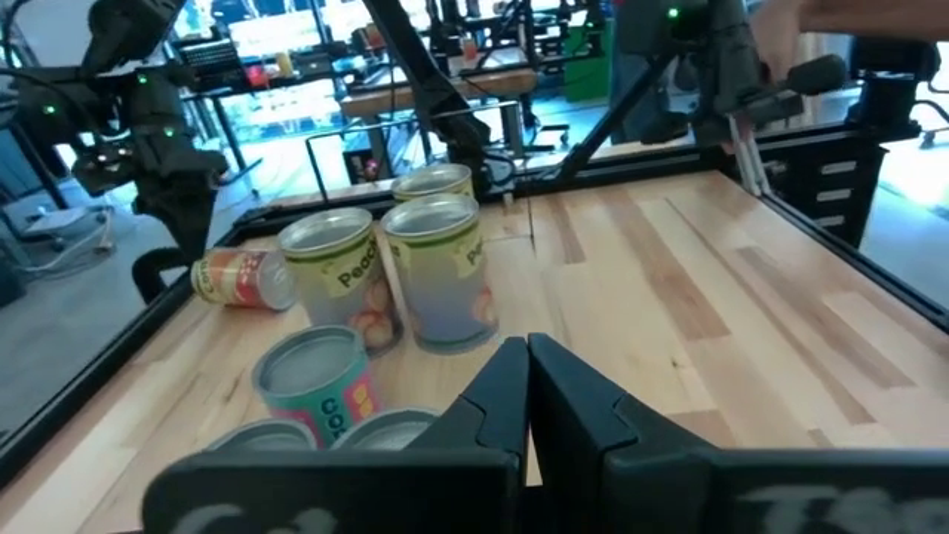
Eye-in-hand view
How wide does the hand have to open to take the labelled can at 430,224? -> About 5.9cm across.
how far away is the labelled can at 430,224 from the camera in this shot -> Roughly 32.7cm from the viewpoint.
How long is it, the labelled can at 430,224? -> Probably 11.6cm.
